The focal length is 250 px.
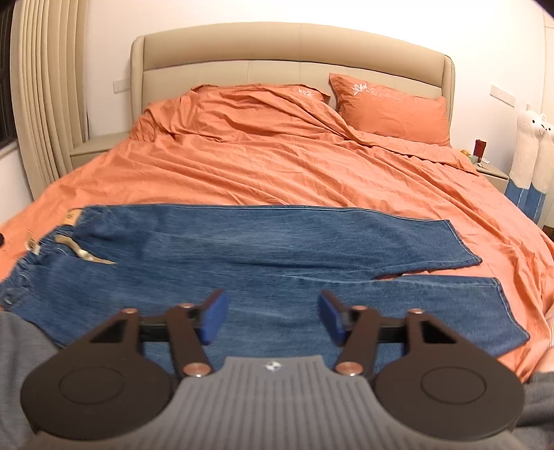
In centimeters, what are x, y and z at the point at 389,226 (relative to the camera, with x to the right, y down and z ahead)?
(24.7, -1.5, 51.5)

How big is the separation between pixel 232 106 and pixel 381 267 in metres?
0.926

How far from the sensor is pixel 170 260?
0.420 meters

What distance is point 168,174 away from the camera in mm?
648

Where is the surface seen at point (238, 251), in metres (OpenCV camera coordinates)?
(-0.062, 0.030, 0.448)

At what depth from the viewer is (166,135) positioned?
98.4cm

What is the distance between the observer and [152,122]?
1048 mm

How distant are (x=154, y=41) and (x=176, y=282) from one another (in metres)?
1.510

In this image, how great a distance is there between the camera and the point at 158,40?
3.529 feet

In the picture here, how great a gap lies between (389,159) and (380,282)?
0.666 metres

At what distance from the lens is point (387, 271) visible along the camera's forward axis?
412mm

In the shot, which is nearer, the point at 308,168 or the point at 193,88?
the point at 308,168

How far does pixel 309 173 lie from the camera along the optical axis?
0.734 m

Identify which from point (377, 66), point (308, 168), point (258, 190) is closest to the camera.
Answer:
point (258, 190)

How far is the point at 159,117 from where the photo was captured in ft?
3.433

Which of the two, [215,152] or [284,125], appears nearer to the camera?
[215,152]

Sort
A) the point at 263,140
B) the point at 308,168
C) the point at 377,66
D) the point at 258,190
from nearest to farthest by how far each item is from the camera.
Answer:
1. the point at 258,190
2. the point at 308,168
3. the point at 263,140
4. the point at 377,66

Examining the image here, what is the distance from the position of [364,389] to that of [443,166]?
1145 millimetres

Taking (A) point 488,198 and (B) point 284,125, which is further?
(B) point 284,125

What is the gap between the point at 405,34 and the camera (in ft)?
3.360

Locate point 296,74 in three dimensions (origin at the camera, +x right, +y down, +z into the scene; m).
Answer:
(0.121, -0.851, 1.179)

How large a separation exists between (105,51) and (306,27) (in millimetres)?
1331

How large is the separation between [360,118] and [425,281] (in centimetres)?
96.9
